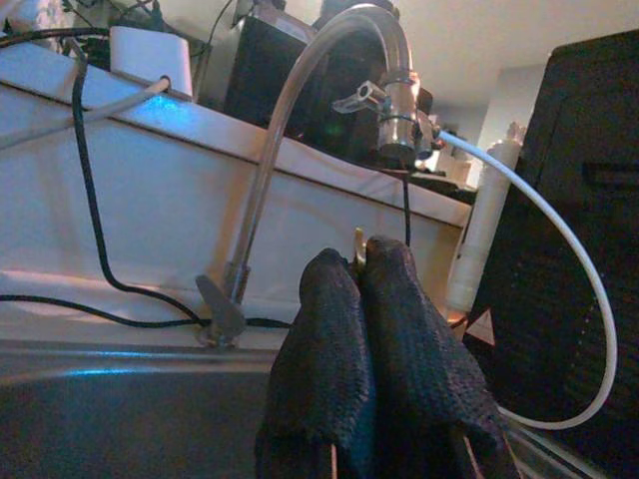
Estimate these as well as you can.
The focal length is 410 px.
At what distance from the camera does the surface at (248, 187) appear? 45.3 centimeters
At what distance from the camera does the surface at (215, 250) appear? 44.9 centimeters
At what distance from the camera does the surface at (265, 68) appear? 51.9 centimeters
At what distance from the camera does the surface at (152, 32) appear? 33.7 centimeters
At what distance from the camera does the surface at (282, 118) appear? 39.1 centimeters
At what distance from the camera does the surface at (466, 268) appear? 52.8 centimeters
